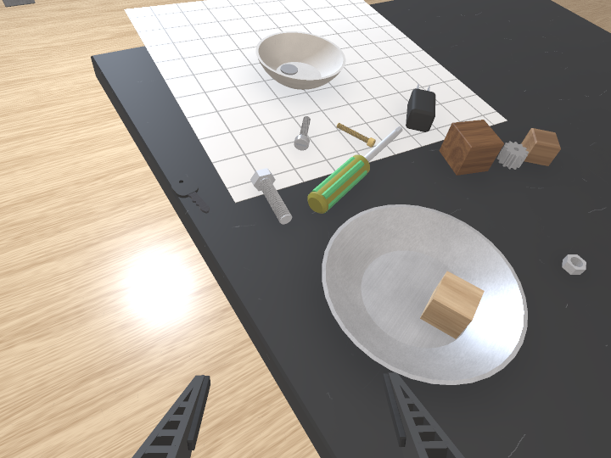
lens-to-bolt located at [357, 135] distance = 465 mm
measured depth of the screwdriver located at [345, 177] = 399 mm
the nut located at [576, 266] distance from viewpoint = 384 mm
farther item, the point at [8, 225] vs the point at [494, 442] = the point at [8, 225]
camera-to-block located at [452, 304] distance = 314 mm
